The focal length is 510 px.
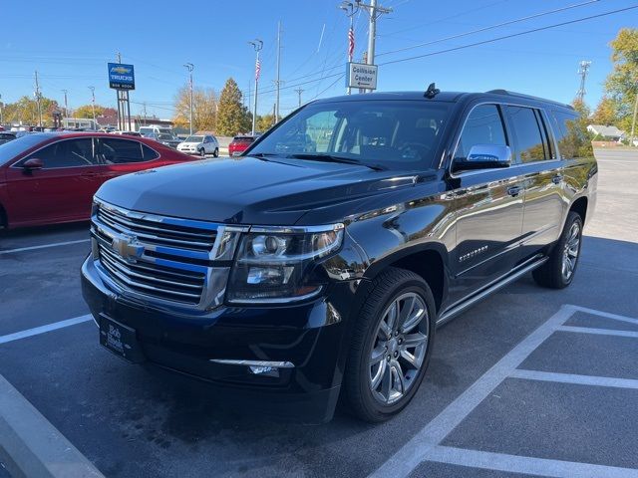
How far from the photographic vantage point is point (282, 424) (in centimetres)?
299

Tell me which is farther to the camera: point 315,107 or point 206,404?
point 315,107

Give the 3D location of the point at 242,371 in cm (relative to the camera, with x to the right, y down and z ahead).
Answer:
(-35, 62, 239)

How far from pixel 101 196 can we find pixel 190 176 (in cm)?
61

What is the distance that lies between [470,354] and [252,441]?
2.00 m

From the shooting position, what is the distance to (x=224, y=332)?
234 centimetres

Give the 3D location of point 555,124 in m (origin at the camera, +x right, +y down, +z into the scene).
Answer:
(2.41, -1.16, 5.23)

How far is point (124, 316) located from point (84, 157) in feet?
21.5

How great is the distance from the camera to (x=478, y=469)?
2654 mm

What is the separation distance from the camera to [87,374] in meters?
3.50

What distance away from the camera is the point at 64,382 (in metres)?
3.39

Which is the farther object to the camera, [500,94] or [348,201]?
[500,94]

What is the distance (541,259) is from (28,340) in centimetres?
478

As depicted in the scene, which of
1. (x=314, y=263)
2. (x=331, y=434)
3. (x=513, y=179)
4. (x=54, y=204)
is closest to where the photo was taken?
(x=314, y=263)

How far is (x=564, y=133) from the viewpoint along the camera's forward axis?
545 centimetres

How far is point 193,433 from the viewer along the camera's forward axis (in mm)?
2869

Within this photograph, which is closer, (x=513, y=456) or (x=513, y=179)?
(x=513, y=456)

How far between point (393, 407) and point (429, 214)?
1168 millimetres

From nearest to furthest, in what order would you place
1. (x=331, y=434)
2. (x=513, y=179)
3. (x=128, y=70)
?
(x=331, y=434), (x=513, y=179), (x=128, y=70)

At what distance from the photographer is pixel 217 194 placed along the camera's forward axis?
2.58 meters

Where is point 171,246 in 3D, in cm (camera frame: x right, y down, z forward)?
(-72, 4, 250)

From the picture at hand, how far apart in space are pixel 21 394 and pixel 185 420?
1.11 meters

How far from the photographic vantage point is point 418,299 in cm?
309
